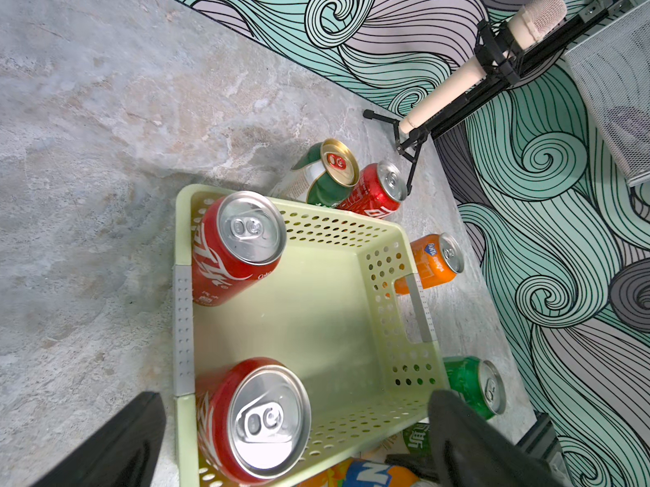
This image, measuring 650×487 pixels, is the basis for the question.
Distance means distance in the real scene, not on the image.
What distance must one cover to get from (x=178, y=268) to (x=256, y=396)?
0.310 feet

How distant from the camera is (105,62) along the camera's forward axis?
280 millimetres

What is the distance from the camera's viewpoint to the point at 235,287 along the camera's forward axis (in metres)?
0.207

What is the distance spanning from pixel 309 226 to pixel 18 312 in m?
0.259

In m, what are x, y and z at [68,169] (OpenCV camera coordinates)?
(-0.231, -0.062, 0.225)

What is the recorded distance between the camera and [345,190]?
0.295m

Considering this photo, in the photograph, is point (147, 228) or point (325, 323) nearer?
point (147, 228)

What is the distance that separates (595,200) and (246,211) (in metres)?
0.766

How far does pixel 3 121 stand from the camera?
0.674ft

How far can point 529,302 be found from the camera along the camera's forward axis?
28.22 inches

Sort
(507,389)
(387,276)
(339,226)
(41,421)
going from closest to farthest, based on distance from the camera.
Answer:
(41,421), (339,226), (387,276), (507,389)

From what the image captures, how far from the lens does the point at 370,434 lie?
247 mm

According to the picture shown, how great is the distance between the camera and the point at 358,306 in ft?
1.302

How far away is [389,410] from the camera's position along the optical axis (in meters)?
0.310

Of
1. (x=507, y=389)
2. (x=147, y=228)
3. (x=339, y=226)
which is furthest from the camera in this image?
(x=507, y=389)

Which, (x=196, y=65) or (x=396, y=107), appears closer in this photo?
(x=196, y=65)

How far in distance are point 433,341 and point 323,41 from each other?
0.535 meters

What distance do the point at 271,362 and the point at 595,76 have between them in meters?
0.767

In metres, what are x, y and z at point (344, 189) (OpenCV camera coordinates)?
(0.018, -0.053, 0.295)

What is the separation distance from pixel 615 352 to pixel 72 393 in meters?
0.885

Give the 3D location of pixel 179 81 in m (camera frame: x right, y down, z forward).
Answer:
(-0.186, -0.193, 0.335)

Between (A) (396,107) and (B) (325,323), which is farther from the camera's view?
(A) (396,107)

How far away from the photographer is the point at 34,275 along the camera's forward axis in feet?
0.616
